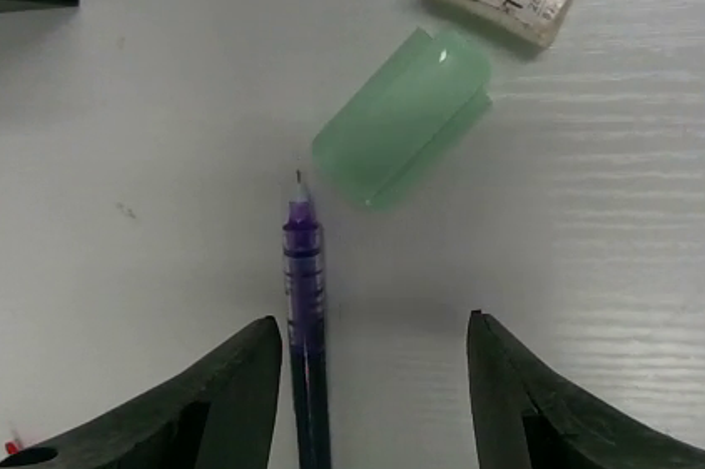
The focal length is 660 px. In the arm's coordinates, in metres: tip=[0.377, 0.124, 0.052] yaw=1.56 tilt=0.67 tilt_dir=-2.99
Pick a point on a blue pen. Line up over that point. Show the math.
Blue pen: pixel (301, 232)
Spot straight below the gripper: (390, 295)
Offset right in the picture ≈ -0.021 m
Offset up in the picture ≈ 0.019 m
Picture right, in the arm's axes = (cos(yaw), sin(yaw)) = (cos(1.56), sin(1.56)) = (0.011, 1.000)
Picture up, in the arm's axes = (-sin(yaw), cos(yaw)) = (-1.000, 0.011)
Move = offset right × picture right + offset up × picture up = -0.021 × (0.011, 1.000) + 0.019 × (-1.000, 0.011) = (-0.019, -0.021) m
New position = tip + move = (0.377, 0.124) + (-0.019, -0.021) = (0.358, 0.103) m
Distance to move = √((-0.019)² + (-0.021)²) = 0.028 m
Lined up to begin with (within 0.02 m)? 0.028 ≥ 0.02, so no
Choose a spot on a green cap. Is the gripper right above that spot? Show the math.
Green cap: pixel (413, 110)
Spot straight below the gripper: (390, 295)
Offset right in the picture ≈ 0.008 m
Offset up in the picture ≈ 0.048 m
Picture right, in the arm's axes = (cos(yaw), sin(yaw)) = (cos(1.56), sin(1.56)) = (0.011, 1.000)
Picture up, in the arm's axes = (-sin(yaw), cos(yaw)) = (-1.000, 0.011)
Move = offset right × picture right + offset up × picture up = 0.008 × (0.011, 1.000) + 0.048 × (-1.000, 0.011) = (-0.048, 0.009) m
New position = tip + move = (0.377, 0.124) + (-0.048, 0.009) = (0.329, 0.133) m
Distance to move = √((-0.048)² + 0.009²) = 0.049 m
Lined up (within 0.02 m)? 0.049 ≥ 0.02, so no
